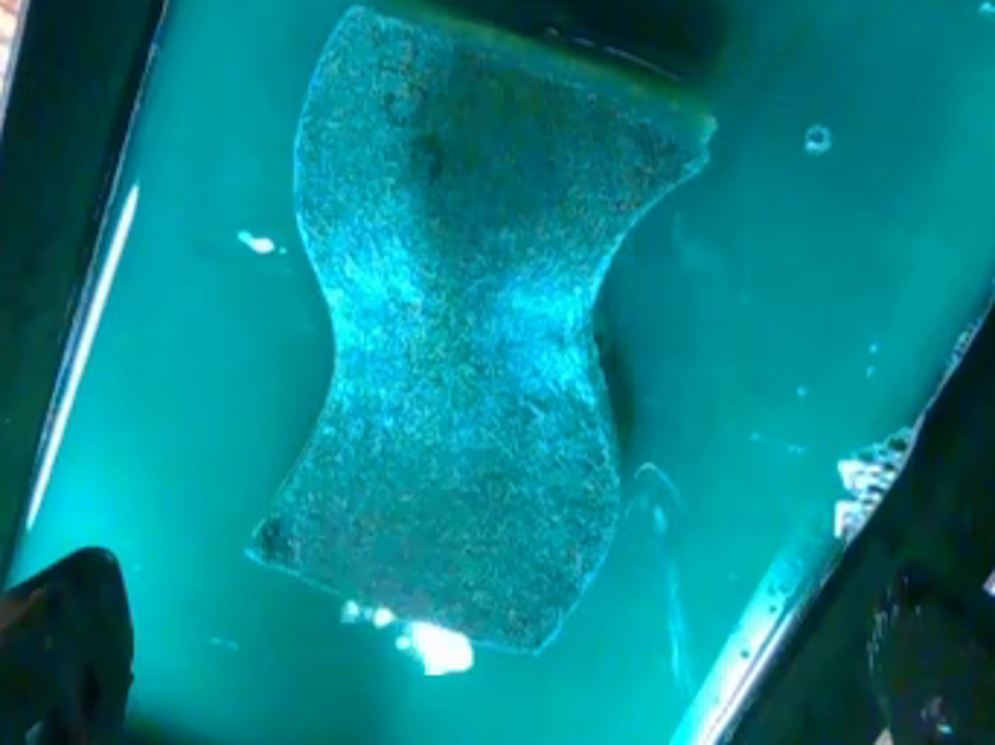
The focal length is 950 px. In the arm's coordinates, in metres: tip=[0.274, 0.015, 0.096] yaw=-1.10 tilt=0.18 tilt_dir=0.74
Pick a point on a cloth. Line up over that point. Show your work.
Cloth: pixel (481, 327)
Spot straight below the gripper: (517, 333)
Error right in the picture ≈ -0.006 m
Error up in the picture ≈ 0.001 m
Picture right, in the arm's axes = (cos(yaw), sin(yaw)) = (cos(-1.10), sin(-1.10)) = (0.454, -0.891)
Picture up, in the arm's axes = (-sin(yaw), cos(yaw)) = (0.891, 0.454)
Move = error right × picture right + error up × picture up = -0.006 × (0.454, -0.891) + 0.001 × (0.891, 0.454) = (-0.002, 0.006) m
Goal = tip + move = (0.274, 0.015) + (-0.002, 0.006) = (0.272, 0.021) m
Length of the move = √((-0.002)² + 0.006²) = 0.006 m
Lined up to begin with (within 0.02 m)? 0.006 < 0.02, so yes
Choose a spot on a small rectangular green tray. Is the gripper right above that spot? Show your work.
Small rectangular green tray: pixel (30, 181)
Spot straight below the gripper: (517, 333)
Error right in the picture ≈ -0.087 m
Error up in the picture ≈ 0.027 m
Picture right, in the arm's axes = (cos(yaw), sin(yaw)) = (cos(-1.10), sin(-1.10)) = (0.454, -0.891)
Picture up, in the arm's axes = (-sin(yaw), cos(yaw)) = (0.891, 0.454)
Move = error right × picture right + error up × picture up = -0.087 × (0.454, -0.891) + 0.027 × (0.891, 0.454) = (-0.015, 0.090) m
Goal = tip + move = (0.274, 0.015) + (-0.015, 0.090) = (0.259, 0.105) m
Length of the move = √((-0.015)² + 0.090²) = 0.091 m
Lined up (within 0.02 m)? 0.091 ≥ 0.02, so no
